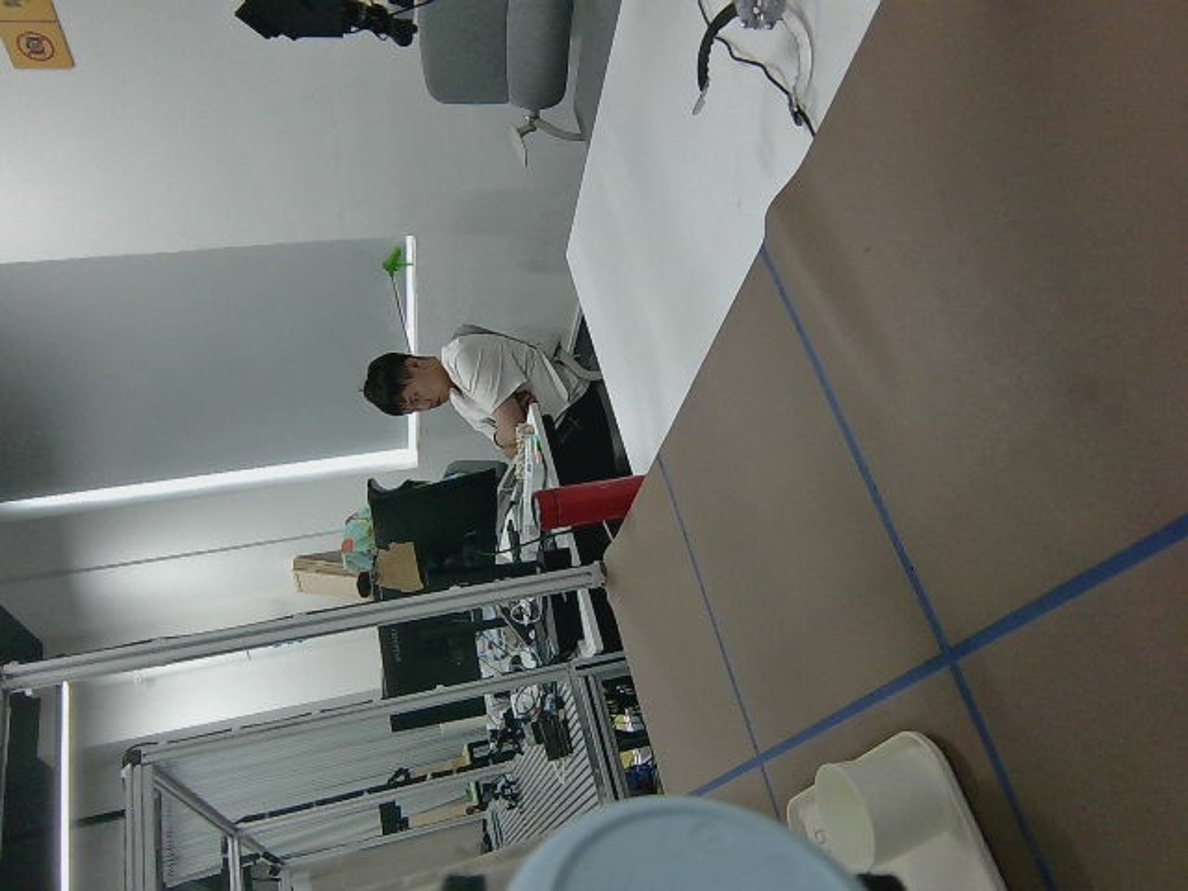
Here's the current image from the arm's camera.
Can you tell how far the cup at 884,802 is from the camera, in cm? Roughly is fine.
61 centimetres.
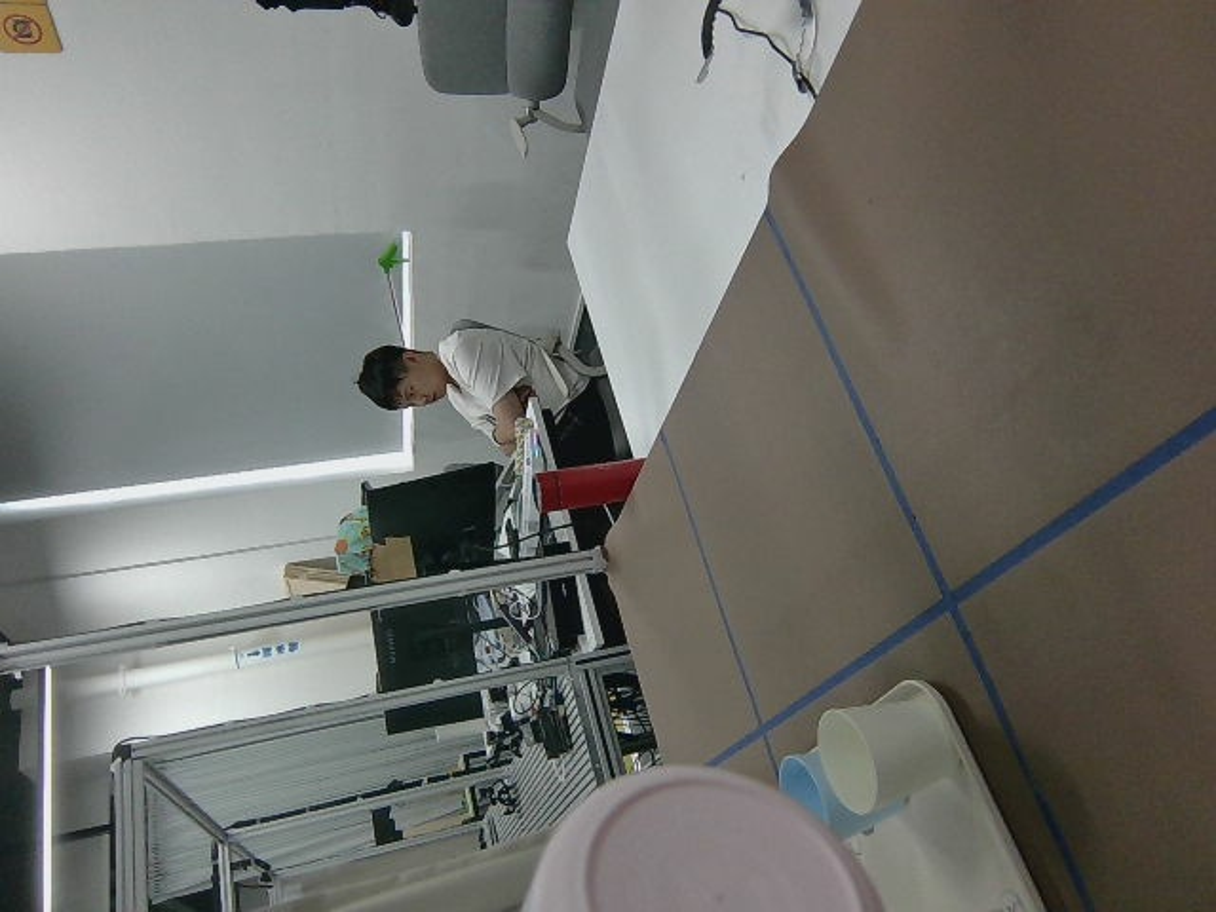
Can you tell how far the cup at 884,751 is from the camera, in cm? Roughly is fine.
63 centimetres.
